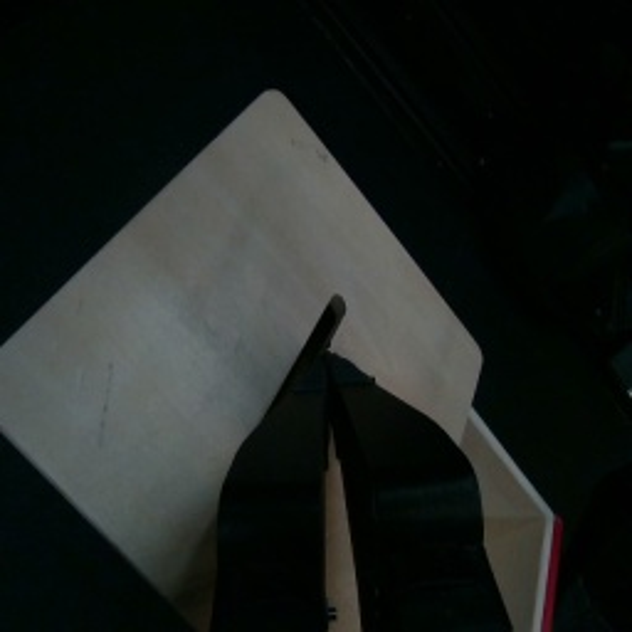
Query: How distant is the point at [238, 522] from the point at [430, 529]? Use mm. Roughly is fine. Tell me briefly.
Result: I get 35 mm.
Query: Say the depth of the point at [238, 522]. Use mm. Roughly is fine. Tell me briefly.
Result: 70 mm or so.
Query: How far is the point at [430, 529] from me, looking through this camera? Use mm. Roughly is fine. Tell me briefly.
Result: Approximately 71 mm.
